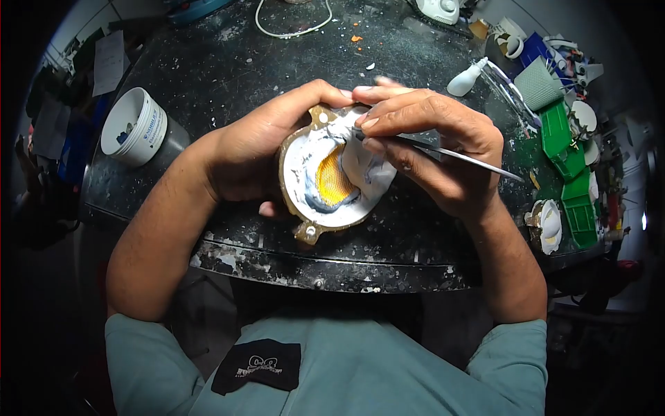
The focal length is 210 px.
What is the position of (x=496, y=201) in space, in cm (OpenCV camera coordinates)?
(14.1, 0.1, 14.9)

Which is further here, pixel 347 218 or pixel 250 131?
pixel 347 218

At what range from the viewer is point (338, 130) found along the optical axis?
0.516 feet

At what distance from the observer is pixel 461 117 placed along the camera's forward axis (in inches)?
4.01

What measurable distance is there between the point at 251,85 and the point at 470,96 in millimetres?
331

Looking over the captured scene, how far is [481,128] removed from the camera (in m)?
0.103

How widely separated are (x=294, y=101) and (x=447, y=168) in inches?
4.37

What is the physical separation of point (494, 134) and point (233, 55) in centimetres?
33.1

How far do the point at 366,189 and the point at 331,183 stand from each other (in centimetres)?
3.3

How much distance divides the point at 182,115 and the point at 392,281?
1.089 ft

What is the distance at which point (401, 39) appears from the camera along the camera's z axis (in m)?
0.273

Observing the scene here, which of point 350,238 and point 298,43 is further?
point 298,43

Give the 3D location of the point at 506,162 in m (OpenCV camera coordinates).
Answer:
(0.273, -0.061, 0.257)

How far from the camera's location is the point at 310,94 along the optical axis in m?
0.132

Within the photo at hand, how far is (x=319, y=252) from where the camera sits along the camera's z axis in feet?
0.691

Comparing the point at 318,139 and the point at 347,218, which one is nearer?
the point at 318,139

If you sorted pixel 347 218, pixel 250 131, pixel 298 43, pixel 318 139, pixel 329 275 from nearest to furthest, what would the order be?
pixel 250 131, pixel 318 139, pixel 347 218, pixel 329 275, pixel 298 43

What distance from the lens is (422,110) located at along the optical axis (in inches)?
4.23

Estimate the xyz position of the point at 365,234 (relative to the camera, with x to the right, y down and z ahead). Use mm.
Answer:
(30, 34, 217)

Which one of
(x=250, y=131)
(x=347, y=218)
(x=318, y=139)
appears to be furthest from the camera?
(x=347, y=218)

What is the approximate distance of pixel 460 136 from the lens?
10.8 centimetres

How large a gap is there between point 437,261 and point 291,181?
0.189 meters

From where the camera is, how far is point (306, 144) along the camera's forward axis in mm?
143
